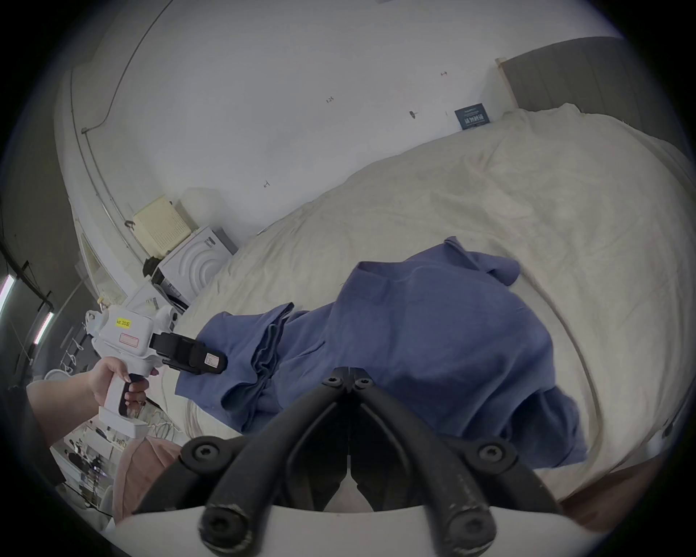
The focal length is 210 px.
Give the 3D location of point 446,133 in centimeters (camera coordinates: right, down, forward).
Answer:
(52.1, -76.5, 82.7)

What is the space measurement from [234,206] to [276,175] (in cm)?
46.5

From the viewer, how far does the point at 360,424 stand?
0.075 metres

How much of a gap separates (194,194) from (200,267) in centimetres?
69.6

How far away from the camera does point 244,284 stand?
0.528m

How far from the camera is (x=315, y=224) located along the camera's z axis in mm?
579

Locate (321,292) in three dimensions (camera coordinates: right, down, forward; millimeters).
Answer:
(-39, 19, 298)

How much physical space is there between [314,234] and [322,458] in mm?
497

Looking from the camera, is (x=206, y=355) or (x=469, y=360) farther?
(x=206, y=355)

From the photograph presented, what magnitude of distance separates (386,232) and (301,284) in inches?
6.58

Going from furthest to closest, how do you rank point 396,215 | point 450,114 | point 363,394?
1. point 450,114
2. point 396,215
3. point 363,394

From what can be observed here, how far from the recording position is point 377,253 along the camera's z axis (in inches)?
11.56

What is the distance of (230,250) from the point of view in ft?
5.179

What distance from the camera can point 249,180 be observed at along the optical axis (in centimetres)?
120.2

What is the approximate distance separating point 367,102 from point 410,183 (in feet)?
2.589

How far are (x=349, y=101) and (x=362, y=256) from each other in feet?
3.374

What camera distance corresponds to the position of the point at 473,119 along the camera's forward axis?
0.729 m

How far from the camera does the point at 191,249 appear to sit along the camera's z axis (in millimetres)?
1175

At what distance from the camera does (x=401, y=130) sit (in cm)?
87.6

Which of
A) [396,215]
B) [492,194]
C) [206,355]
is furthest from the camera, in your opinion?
[396,215]

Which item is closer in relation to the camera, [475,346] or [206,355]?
[475,346]

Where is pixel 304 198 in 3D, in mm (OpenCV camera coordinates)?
(-276, -513, 1236)

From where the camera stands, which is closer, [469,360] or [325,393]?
[325,393]
